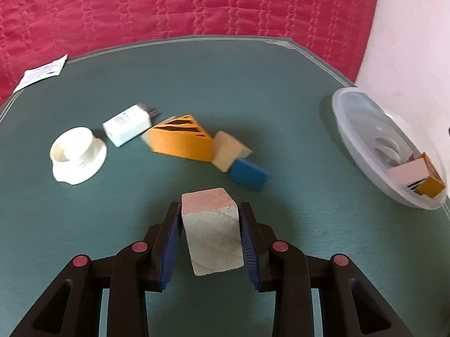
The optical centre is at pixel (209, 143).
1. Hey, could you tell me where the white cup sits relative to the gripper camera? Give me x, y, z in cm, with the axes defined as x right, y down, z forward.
(-12.9, -0.1, 16.5)
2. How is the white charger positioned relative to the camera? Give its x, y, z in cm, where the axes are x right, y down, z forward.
(-8.5, -2.9, 19.2)
